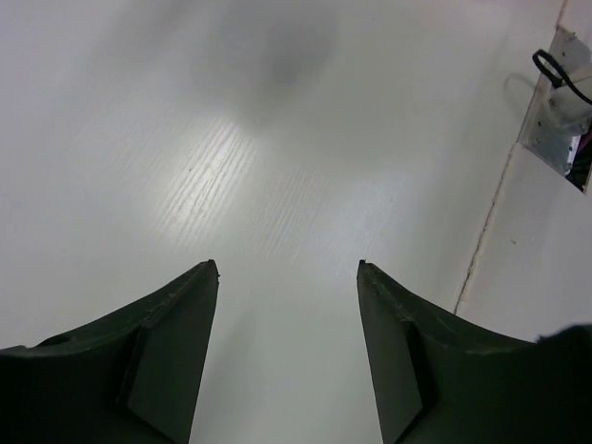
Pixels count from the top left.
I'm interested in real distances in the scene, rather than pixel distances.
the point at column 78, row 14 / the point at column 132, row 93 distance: 79 millimetres
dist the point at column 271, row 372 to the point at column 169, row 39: 320 millimetres
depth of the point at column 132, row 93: 330 millimetres
